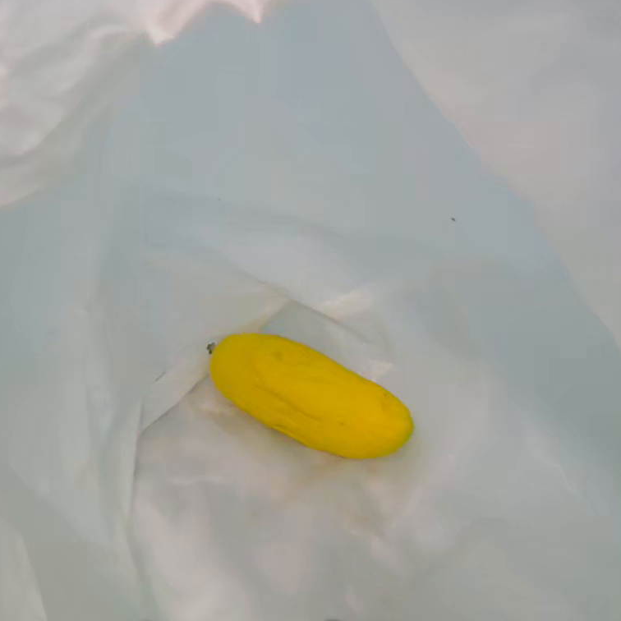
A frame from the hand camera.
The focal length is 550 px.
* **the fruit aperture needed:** 0.048 m
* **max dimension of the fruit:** 0.124 m
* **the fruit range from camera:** 0.302 m
